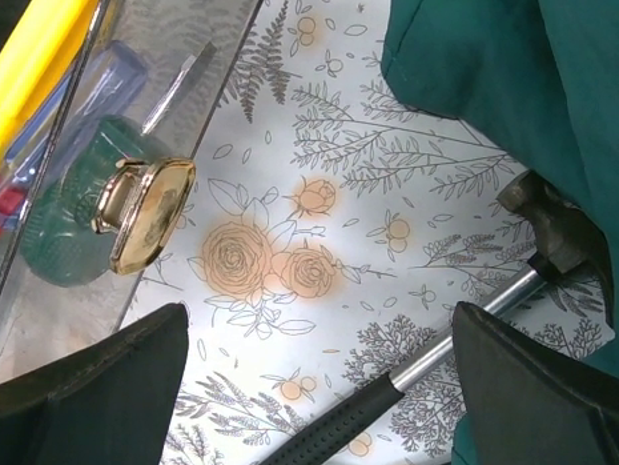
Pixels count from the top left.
With the yellow-handled screwdriver at (44, 43) as the reference, the hammer at (570, 243) lies to the right in the picture.
Toward the hammer at (570, 243), the yellow-handled screwdriver at (44, 43) must move in the image in this vertical direction: down.
